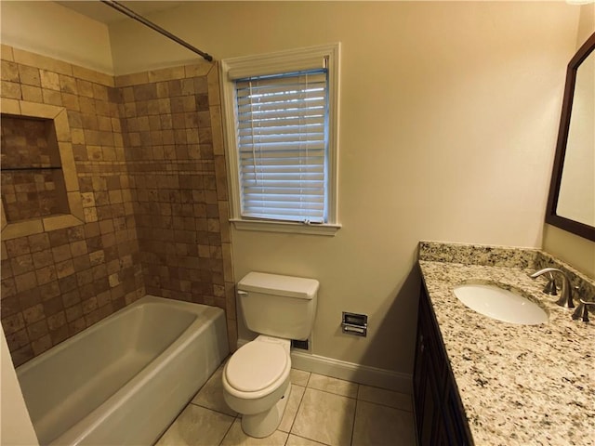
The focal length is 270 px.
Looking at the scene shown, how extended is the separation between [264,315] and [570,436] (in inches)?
56.2

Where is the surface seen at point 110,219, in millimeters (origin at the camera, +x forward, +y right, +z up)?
(1984, -1367, 24)

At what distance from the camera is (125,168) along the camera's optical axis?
81.1 inches

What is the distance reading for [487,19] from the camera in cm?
127

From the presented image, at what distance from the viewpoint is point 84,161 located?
1801mm

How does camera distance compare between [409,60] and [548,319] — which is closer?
[548,319]

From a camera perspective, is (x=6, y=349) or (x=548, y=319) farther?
(x=548, y=319)

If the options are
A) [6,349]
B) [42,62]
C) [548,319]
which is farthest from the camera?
[42,62]

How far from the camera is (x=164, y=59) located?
1806mm

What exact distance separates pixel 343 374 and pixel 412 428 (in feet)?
1.60

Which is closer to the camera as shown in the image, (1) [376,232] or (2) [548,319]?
(2) [548,319]

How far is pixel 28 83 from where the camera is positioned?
1512 millimetres

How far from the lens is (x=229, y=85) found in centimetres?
168

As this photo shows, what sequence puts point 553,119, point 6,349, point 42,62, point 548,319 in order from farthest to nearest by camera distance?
1. point 42,62
2. point 553,119
3. point 548,319
4. point 6,349

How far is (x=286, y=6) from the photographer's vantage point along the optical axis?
1504 mm

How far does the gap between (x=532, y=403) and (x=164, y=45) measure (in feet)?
7.96

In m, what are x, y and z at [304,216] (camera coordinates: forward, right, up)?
(1.73, 0.04, 0.04)

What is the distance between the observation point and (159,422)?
1490 mm

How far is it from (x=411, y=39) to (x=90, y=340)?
2.65 meters

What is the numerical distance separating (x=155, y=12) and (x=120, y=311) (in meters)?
2.10

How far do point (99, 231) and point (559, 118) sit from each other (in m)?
2.75

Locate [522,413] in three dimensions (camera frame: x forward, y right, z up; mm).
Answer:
(615, 507, -432)

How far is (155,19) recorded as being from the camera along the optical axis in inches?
69.7
